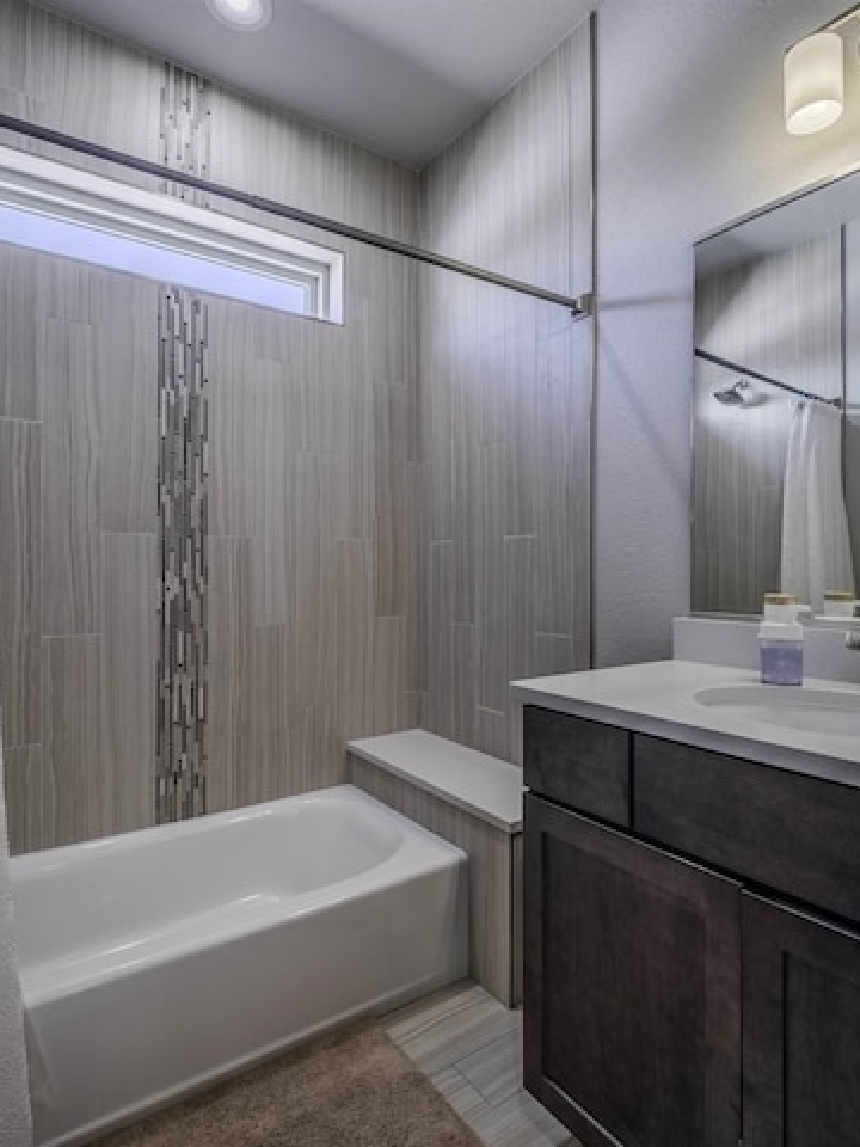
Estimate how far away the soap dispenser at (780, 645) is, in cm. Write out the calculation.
Opposite edges: (780, 592), (780, 686)
Actual span ≈ 18.7 cm
Span in the image = 686 - 592 = 94 px
Focal length ≈ 630 px
Depth = focal length · actual span / span in the image = 630 · 18.7 / 94 = 125.3 cm
